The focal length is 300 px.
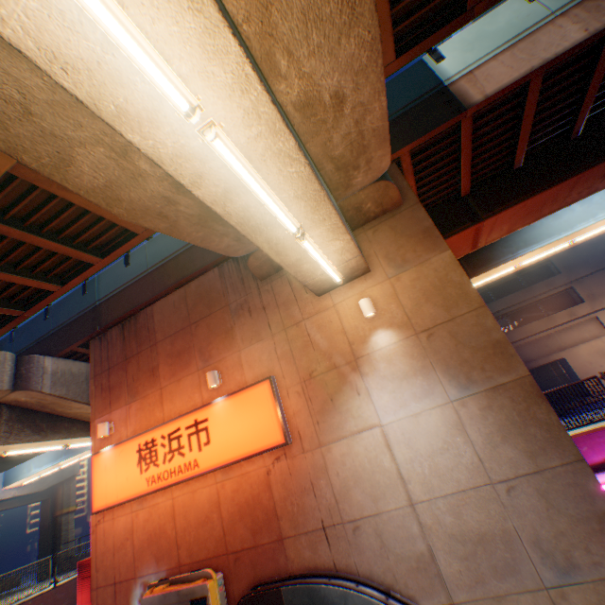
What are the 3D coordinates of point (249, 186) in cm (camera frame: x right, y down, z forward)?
(-73, -159, 416)

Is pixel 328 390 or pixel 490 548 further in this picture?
pixel 328 390

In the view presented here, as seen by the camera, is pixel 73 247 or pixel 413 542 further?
pixel 73 247

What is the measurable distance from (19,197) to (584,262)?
36.7 m

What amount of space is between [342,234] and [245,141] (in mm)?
2766

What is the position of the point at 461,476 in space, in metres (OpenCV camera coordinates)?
(3.00, 3.28, 5.69)

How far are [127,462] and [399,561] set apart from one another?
25.0ft

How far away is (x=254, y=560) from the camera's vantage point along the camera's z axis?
22.3ft

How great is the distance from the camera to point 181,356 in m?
9.41

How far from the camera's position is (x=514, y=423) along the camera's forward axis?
18.4 ft

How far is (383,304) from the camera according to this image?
7.24 metres

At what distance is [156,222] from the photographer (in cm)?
521

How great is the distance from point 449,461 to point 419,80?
32.5 ft

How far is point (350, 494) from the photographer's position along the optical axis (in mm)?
6375

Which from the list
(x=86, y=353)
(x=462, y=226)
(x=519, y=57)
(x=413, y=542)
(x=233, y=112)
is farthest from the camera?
(x=86, y=353)

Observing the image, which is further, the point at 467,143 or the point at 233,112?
the point at 467,143

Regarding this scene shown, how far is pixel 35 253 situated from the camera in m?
7.95

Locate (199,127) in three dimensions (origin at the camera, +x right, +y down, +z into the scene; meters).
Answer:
(-1.11, -1.90, 3.28)

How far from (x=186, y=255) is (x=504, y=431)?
1022 centimetres

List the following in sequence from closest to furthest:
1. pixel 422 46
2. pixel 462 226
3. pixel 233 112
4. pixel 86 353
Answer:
pixel 233 112
pixel 422 46
pixel 462 226
pixel 86 353

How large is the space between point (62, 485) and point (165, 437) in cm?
3155

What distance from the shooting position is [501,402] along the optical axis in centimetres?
577

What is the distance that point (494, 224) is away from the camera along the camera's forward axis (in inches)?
420
